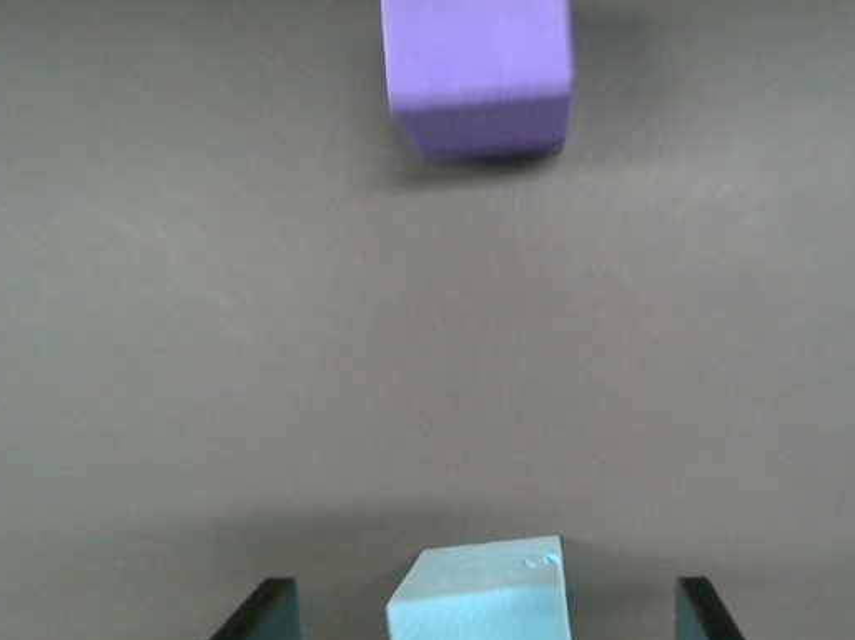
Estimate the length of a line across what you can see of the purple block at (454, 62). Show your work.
Real size ≈ 6.1 cm
Opposite edges: (386, 67), (571, 56)
Size in the image = √((571 - 386)² + (67 - 56)²) = 185 px
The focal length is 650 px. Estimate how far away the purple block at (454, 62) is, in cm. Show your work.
Depth = focal length × real size / size in the image = 650 × 6.1 / 185 = 21.4 cm
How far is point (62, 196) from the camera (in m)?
0.270
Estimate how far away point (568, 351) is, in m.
0.268
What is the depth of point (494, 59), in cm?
21.0
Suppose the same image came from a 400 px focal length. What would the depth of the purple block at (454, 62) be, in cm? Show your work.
Depth = focal length × real size / size in the image = 400 × 6.1 / 185 = 13.2 cm
